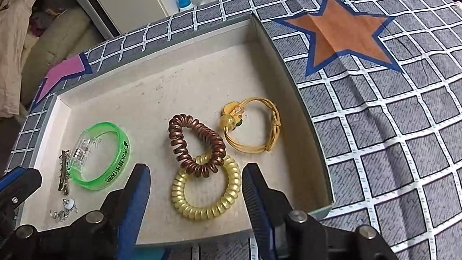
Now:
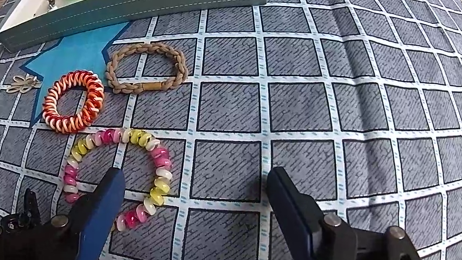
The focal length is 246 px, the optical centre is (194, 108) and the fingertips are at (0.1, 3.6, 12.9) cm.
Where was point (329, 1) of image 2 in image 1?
[396, 182]
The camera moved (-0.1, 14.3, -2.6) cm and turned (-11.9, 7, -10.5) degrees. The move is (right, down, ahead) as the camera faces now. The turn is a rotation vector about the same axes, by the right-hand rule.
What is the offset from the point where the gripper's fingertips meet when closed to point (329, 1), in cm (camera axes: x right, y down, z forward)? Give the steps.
Match in image 1: (396, 182)
Lens distortion: too large to triangulate
Depth by eye: about 18.0 cm
Right of the camera: about 12.1 cm
Down from the camera: about -9.6 cm
Offset = (right, down, depth) - fingertips = (12.1, -9.6, 18.0) - (0.1, 3.6, 12.9) = (12.0, -13.2, 5.1) cm
Between the fingers? no
